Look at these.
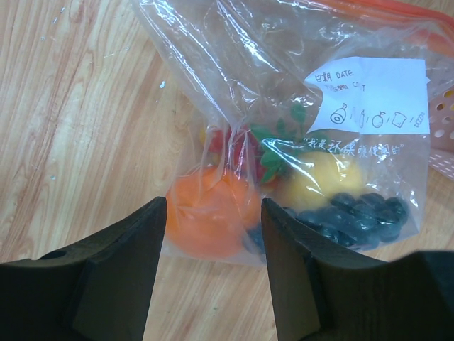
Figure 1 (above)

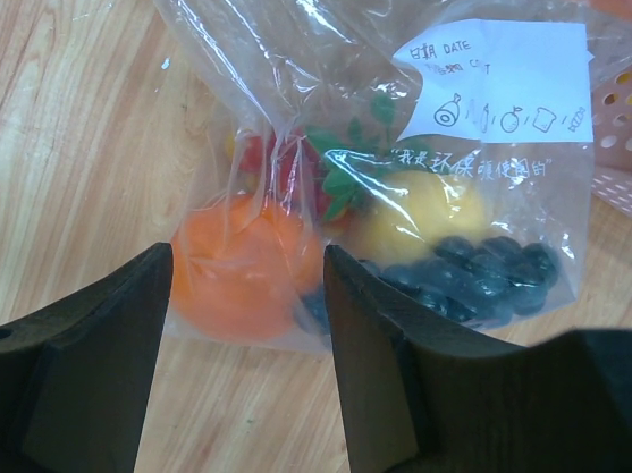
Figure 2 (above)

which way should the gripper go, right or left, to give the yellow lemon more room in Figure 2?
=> Left
